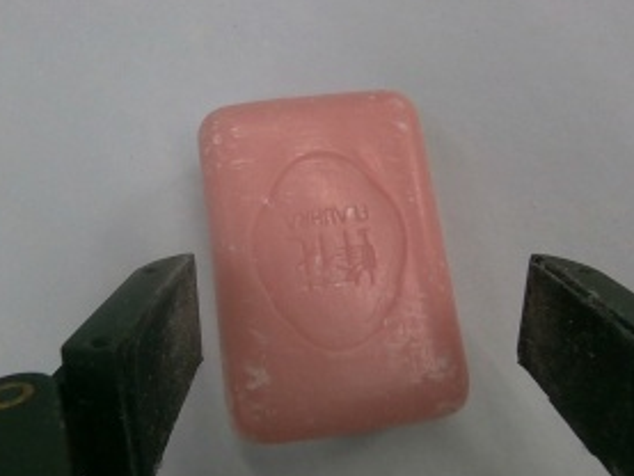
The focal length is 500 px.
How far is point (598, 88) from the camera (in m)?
0.14
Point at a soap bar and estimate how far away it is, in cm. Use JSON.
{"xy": [344, 365], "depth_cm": 10.1}
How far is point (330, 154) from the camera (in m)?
0.11
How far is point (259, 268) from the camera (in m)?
0.10
